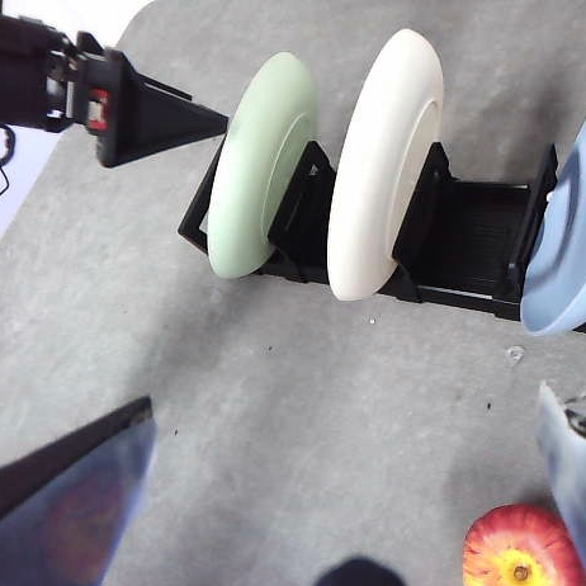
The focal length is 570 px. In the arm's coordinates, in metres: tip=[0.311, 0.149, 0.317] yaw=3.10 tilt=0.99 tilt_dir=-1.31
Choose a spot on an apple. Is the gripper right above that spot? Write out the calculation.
Apple: at (520, 557)
Going straight down, the gripper lands at: (524, 559)
Gap right in the picture ≈ -0.002 m
Gap up in the picture ≈ 0.001 m
Picture right, in the arm's axes = (cos(yaw), sin(yaw)) = (cos(3.10), sin(3.10)) = (-0.999, 0.042)
Picture up, in the arm's axes = (-sin(yaw), cos(yaw)) = (-0.042, -0.999)
Move = gap right * picture right + gap up * picture up = -0.002 * (-0.999, 0.042) + 0.001 * (-0.042, -0.999) = (0.002, -0.001) m
New position = tip + move = (0.311, 0.149) + (0.002, -0.001) = (0.313, 0.148) m
Length of the move = sqrt(0.002^2 + (-0.001)^2) = 0.002 m
Lined up (within 0.02 m)? 0.002 < 0.02, so yes
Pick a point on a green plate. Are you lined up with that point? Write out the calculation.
Green plate: at (272, 127)
Going straight down, the gripper lands at: (524, 559)
Gap right in the picture ≈ -0.128 m
Gap up in the picture ≈ 0.298 m
Picture right, in the arm's axes = (cos(yaw), sin(yaw)) = (cos(3.10), sin(3.10)) = (-0.999, 0.042)
Picture up, in the arm's axes = (-sin(yaw), cos(yaw)) = (-0.042, -0.999)
Move = gap right * picture right + gap up * picture up = -0.128 * (-0.999, 0.042) + 0.298 * (-0.042, -0.999) = (0.115, -0.303) m
New position = tip + move = (0.311, 0.149) + (0.115, -0.303) = (0.426, -0.154) m
Length of the move = sqrt(0.115^2 + (-0.303)^2) = 0.324 m
Lined up (within 0.02 m)? 0.324 >= 0.02, so no
